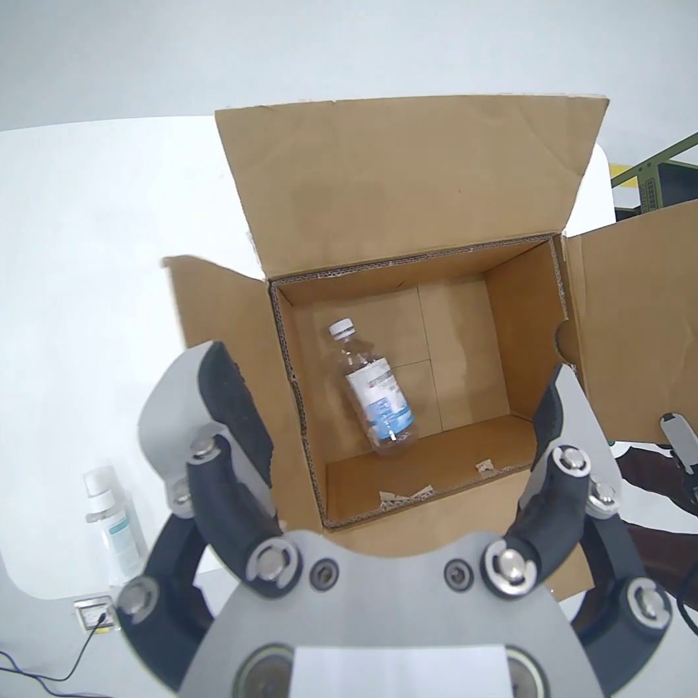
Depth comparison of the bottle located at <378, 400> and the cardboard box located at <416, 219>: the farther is the bottle.
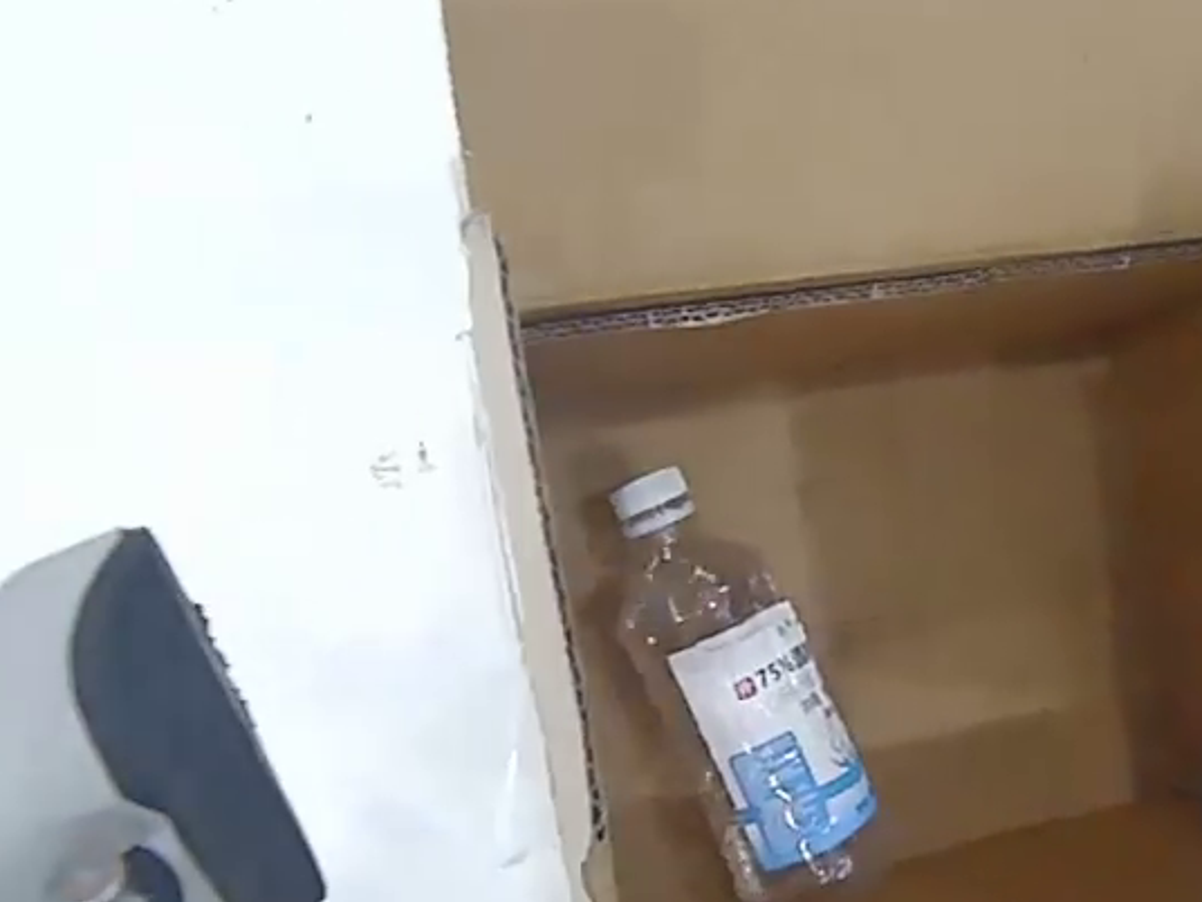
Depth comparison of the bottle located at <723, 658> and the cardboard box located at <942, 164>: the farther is the bottle.
